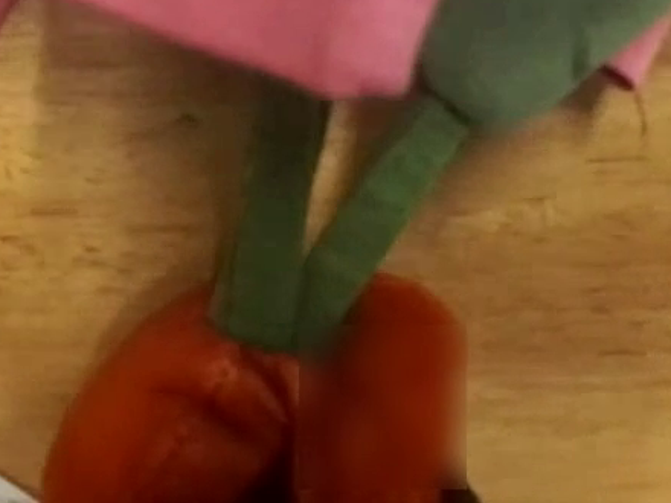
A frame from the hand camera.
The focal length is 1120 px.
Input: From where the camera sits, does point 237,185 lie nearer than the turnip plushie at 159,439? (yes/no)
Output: no
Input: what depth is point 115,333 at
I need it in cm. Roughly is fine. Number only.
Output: 20
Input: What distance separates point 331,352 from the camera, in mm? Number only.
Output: 156
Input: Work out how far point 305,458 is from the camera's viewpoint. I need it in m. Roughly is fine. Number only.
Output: 0.14
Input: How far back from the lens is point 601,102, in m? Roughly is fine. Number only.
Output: 0.20
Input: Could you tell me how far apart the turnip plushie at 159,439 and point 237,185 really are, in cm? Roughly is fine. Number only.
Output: 6
